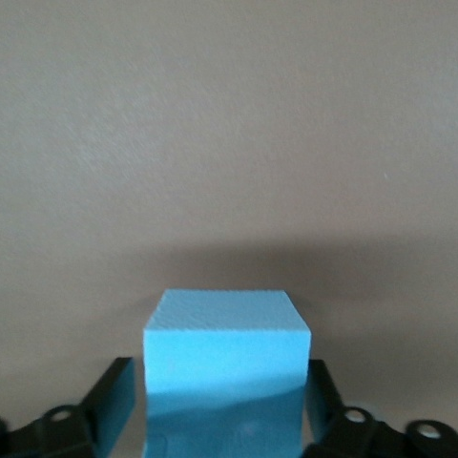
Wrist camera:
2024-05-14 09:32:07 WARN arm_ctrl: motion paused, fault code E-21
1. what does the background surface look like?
Plain, smooth greyish-beige surface
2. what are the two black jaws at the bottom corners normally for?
They're for gripping and holding objects.
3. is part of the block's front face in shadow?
Yes, the lower part is.
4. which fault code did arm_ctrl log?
The logged fault code is E-21.
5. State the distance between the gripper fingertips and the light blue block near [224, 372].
3.4 centimeters.
